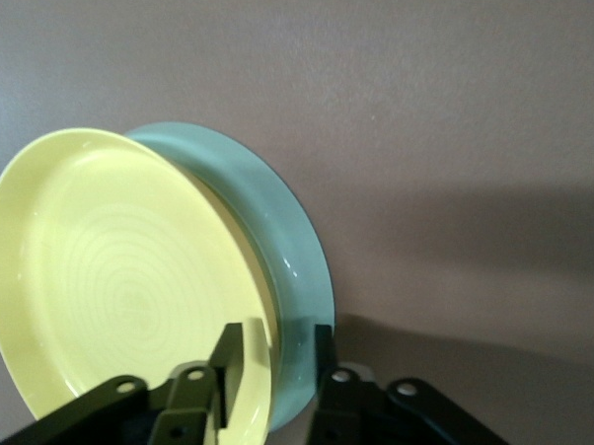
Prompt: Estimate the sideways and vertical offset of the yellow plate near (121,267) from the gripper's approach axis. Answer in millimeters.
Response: left by 88 millimeters, up by 23 millimeters

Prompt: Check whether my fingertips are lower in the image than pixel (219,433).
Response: no

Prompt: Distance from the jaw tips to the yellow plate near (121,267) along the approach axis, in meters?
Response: ~0.045 meters

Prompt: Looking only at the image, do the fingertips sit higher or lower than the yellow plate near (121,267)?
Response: lower

